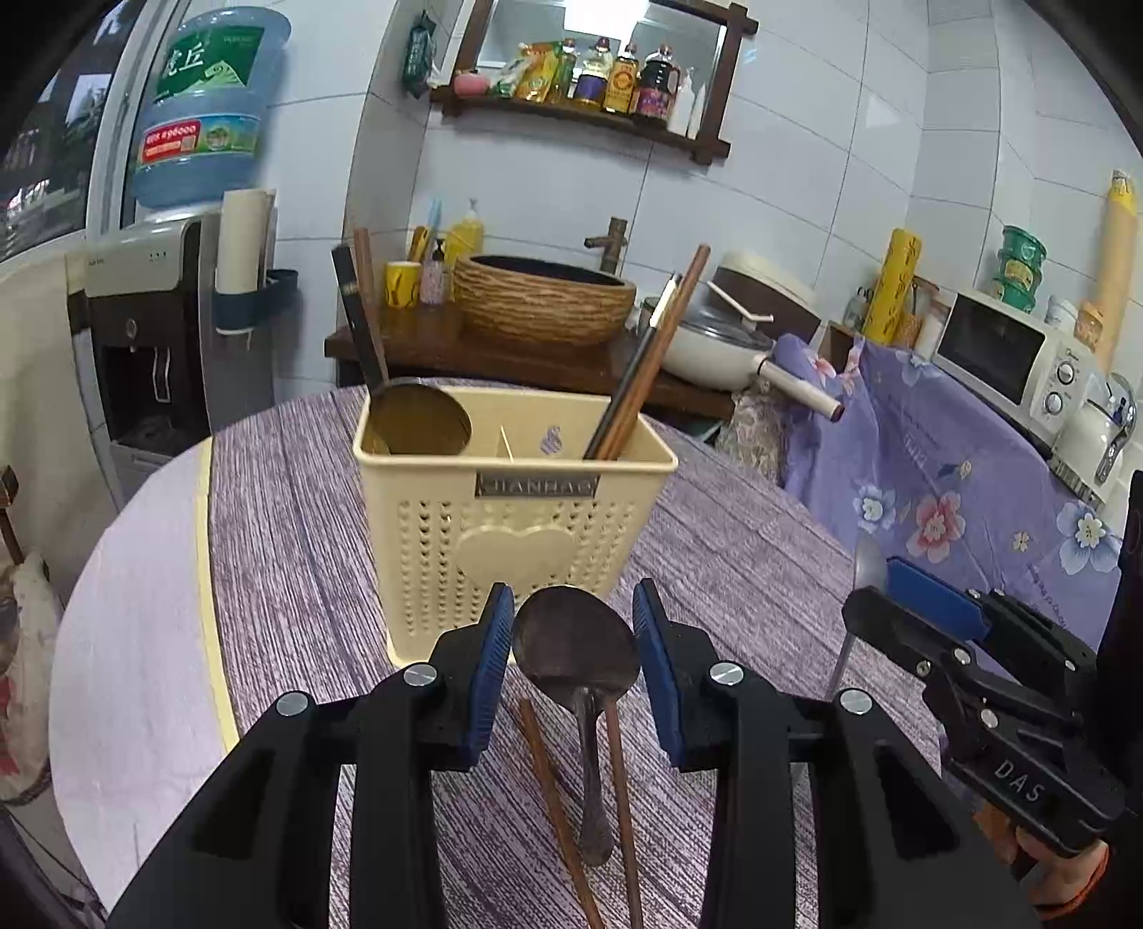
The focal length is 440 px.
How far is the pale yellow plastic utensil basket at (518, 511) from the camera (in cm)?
19.4
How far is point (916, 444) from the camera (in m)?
0.775
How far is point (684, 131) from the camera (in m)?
0.790
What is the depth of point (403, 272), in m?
0.873
